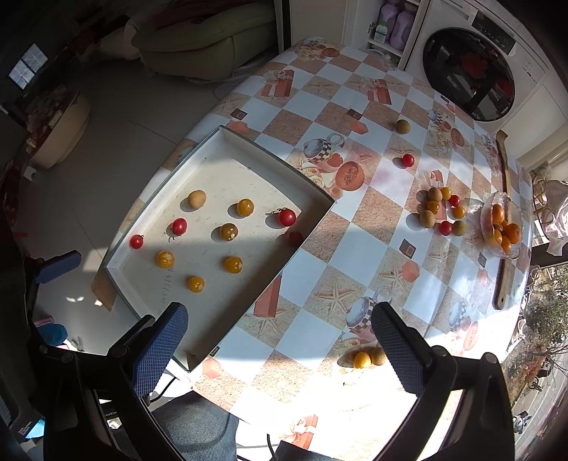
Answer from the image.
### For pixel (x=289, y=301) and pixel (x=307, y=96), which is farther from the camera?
pixel (x=307, y=96)

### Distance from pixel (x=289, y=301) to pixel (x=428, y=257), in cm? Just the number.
21.6

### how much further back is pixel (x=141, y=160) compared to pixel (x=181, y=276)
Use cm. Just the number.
72.3

